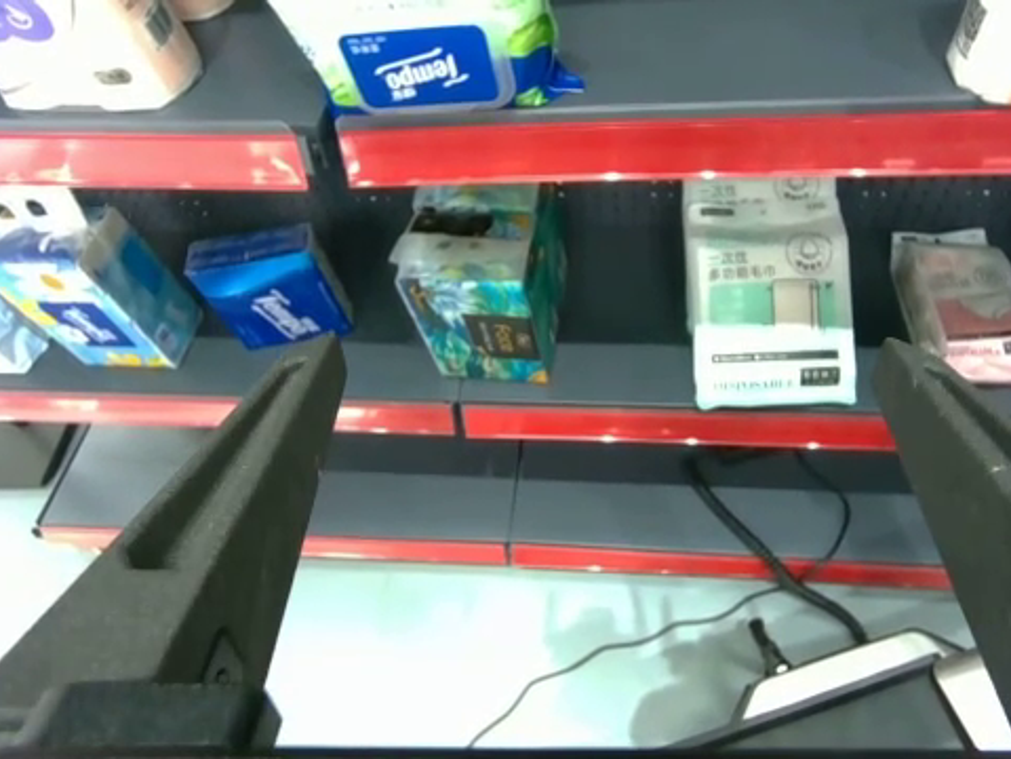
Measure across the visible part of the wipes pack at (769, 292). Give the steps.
Actual size ≈ 17.2 cm
Edge pixels: (688, 295), (848, 290)
Size in the image = √((848 − 688)² + (295 − 290)²) = 160 px
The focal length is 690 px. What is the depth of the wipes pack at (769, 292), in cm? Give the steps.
Depth = focal length × actual size ÷ size in the image = 690 × 17.2 ÷ 160 = 74.2 cm
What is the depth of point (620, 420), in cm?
78.1
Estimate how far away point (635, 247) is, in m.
0.91
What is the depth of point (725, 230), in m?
0.78
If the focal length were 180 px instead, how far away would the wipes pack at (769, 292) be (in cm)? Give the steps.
Depth = focal length × actual size ÷ size in the image = 180 × 17.2 ÷ 160 = 19.4 cm
